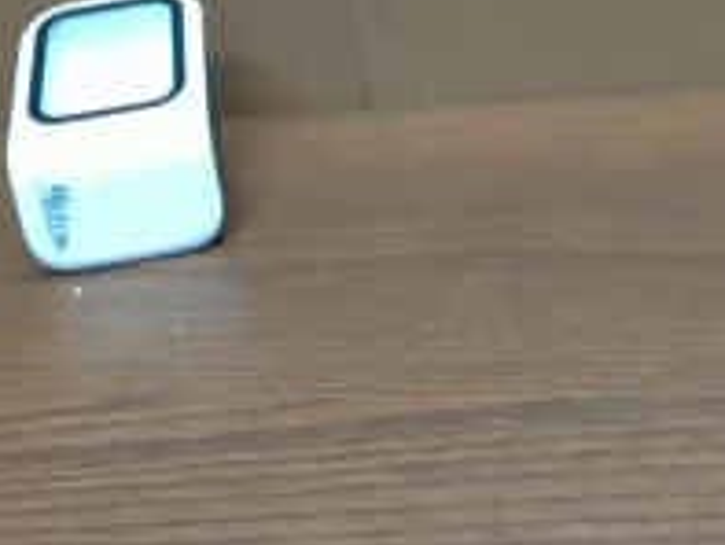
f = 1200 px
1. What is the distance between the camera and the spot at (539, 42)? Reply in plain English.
The image puts the spot at (539, 42) at a depth of 61.5 cm.
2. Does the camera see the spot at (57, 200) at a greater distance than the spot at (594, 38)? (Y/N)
N
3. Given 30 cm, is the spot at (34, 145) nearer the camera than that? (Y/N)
N
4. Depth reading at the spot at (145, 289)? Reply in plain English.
The spot at (145, 289) lies at roughly 51.7 cm from the camera.
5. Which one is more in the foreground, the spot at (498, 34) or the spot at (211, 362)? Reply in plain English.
When the spot at (498, 34) and the spot at (211, 362) are compared by distance to the camera, the closer is the spot at (211, 362).
